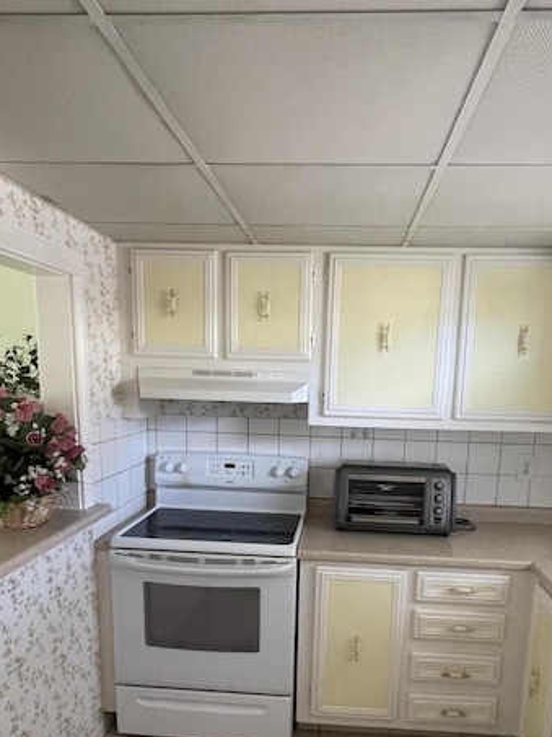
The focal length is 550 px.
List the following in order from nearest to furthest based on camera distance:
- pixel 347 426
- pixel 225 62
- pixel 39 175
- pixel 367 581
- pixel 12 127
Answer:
pixel 225 62
pixel 12 127
pixel 39 175
pixel 367 581
pixel 347 426

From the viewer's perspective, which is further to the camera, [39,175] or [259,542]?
[259,542]

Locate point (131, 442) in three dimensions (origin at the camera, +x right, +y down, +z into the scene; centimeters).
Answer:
(-67, 37, 259)

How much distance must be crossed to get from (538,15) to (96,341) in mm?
1825

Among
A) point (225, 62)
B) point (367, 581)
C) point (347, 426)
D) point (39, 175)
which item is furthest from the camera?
point (347, 426)

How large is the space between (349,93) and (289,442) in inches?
68.4

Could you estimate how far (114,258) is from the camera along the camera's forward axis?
254 centimetres

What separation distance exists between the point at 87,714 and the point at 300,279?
1.99m

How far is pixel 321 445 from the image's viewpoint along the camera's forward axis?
2669mm

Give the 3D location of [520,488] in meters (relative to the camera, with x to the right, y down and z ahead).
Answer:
(1.19, 0.59, 2.54)

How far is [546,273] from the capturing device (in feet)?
7.65

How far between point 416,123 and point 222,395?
133cm

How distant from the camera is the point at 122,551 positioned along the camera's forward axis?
2.14m

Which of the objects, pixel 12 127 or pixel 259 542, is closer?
pixel 12 127

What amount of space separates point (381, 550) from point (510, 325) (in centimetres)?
108

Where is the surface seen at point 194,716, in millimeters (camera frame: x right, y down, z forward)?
(-346, 1463, 2082)

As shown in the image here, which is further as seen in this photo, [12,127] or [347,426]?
[347,426]

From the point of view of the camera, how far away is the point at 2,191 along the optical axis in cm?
182

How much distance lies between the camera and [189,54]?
3.58 ft

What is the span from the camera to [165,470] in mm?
2683

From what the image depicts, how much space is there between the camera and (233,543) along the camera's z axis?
6.91 feet

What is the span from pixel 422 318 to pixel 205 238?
955 mm

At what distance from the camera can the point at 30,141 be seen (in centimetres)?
151
